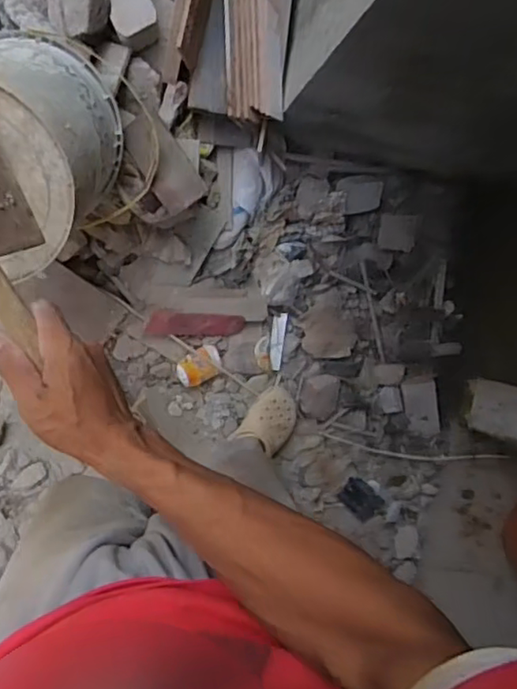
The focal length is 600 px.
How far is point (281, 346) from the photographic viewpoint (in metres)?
1.479

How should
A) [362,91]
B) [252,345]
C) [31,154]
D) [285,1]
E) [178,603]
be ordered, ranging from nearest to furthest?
[178,603], [31,154], [362,91], [285,1], [252,345]

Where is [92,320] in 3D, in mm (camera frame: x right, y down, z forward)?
(-367, -52, 1299)

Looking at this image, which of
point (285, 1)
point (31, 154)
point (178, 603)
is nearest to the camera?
point (178, 603)

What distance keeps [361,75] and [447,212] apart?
68.3 cm

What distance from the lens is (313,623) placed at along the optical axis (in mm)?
388

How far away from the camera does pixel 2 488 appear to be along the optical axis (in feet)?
4.261

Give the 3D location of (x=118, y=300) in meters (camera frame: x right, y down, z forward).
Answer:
(-0.313, -0.098, 1.312)

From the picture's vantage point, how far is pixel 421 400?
1589mm

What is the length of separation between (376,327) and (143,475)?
1220 mm

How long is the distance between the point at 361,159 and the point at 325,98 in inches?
13.04

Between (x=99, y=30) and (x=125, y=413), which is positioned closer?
(x=125, y=413)

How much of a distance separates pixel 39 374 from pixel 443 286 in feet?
4.371

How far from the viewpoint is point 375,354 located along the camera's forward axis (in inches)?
62.39

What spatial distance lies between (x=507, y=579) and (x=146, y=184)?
1318 mm

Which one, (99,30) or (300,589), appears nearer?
(300,589)

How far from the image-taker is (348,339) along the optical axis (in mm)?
1554

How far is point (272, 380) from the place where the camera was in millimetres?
1470

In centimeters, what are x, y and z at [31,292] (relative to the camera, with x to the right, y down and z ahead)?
(-47.1, -10.8, 120.8)

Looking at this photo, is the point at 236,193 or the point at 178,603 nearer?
the point at 178,603

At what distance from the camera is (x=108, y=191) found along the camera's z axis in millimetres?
1110

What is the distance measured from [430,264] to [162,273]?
67.0cm

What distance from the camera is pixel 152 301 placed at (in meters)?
1.318
